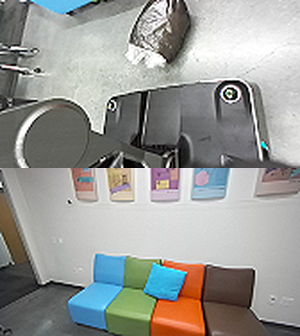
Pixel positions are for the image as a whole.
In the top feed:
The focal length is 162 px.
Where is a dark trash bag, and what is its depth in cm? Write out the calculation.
Pixel: (163, 29)
Edge pixels: (136, 25), (182, 40)
Size in the image = sqrt((182 - 136)^2 + (40 - 25)^2) = 48 px
Real size ≈ 26.1 cm
Distance = focal length * real size / size in the image = 162 * 26.1 / 48 = 88.1 cm
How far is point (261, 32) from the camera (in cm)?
73.6
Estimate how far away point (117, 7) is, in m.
1.358
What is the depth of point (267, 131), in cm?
51.2
